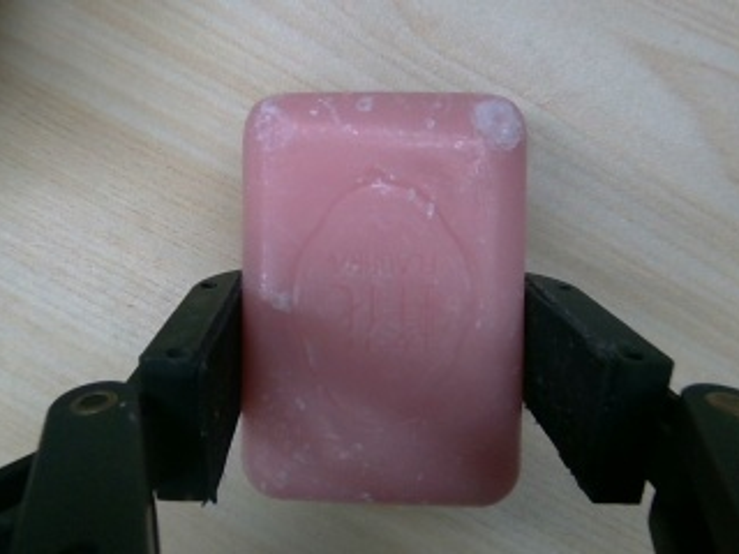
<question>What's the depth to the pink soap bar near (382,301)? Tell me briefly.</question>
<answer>The camera is 8.4cm from the pink soap bar near (382,301).</answer>
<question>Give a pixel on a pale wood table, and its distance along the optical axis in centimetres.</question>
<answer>(21,266), 12.5cm</answer>
